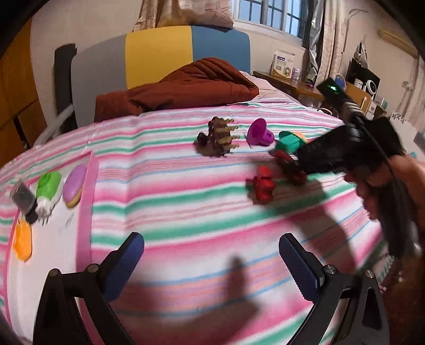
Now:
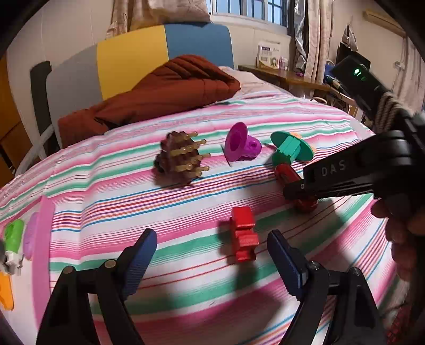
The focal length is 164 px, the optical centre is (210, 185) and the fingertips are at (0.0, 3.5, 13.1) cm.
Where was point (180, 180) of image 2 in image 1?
[218, 151]
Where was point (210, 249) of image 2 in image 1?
[240, 194]
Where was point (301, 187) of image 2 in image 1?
[296, 164]
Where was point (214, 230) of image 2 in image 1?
[243, 183]
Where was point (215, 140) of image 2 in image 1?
[239, 130]
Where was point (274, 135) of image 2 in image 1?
[281, 133]
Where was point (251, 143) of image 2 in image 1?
[268, 134]
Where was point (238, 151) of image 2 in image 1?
[258, 138]
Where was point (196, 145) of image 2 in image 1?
[231, 129]
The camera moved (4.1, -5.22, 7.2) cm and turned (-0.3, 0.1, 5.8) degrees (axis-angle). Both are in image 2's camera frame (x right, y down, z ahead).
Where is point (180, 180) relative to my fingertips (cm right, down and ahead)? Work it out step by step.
Same point in image 1: (218, 151)
Lens distortion: small
Corrected for the turn = (218, 151) rotated by (0.3, -0.1, -5.8) degrees = (214, 149)
Disparity in x = 214 − 180 = 34 px
Pixels from centre = 214 − 210 = 4 px
Depth = (focal length × move right − pixels from centre × move ahead) ÷ disparity = (164 × 4.1 − 4 × 7.2) ÷ 34 = (672.4 − 28.8) ÷ 34 = 643.6 ÷ 34 = 18.9 cm
Right of the camera = (x − centre x) × depth ÷ focal length = (180 − 210) × 18.9 ÷ 164 = -3.5 cm
Down from the camera = (y − centre y) × depth ÷ focal length = (180 − 185) × 18.9 ÷ 164 = -0.6 cm
Offset = (right, down, depth) − fingertips = (-3.5, -0.6, 18.9) − (0.0, 3.5, 13.1) = (-3.5, -4.1, 5.8) cm
Between the fingers? no
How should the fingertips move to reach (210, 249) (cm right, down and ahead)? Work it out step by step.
Same point in image 1: (240, 194)
Lens distortion: small
Corrected for the turn = (240, 194) rotated by (0.3, -0.1, -5.8) degrees = (240, 190)
Disparity in y = 190 − 249 = -59 px
Pixels from centre = 190 − 185 = 5 px
Depth = (focal length × move down − pixels from centre × move ahead) ÷ disparity = (164 × (-5.22) − 5 × 7.2) ÷ (-59) = (-856.08 − 36) ÷ (-59) = -892.08 ÷ (-59) = 15.1 cm
Right of the camera ≈ -0.1 cm
Down from the camera ≈ 6.2 cm
Offset = (right, down, depth) − fingertips = (-0.1, 6.2, 15.1) − (0.0, 3.5, 13.1) = (-0.1, 2.7, 2.0) cm
Between the fingers? no
